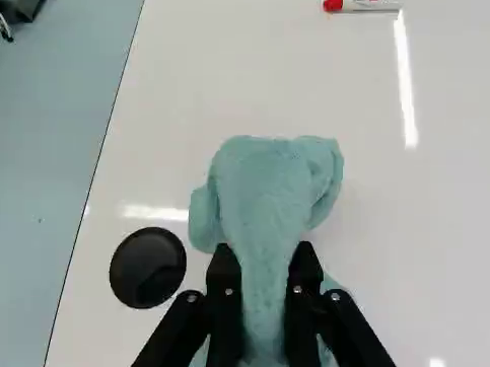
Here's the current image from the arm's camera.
- Would turning the camera left swing it toward or away from the black round disc?
[A] away from
[B] toward
- B
- If a hand at the photo's centre reaches for the black round disc, does it go right or left?
[A] right
[B] left
- B
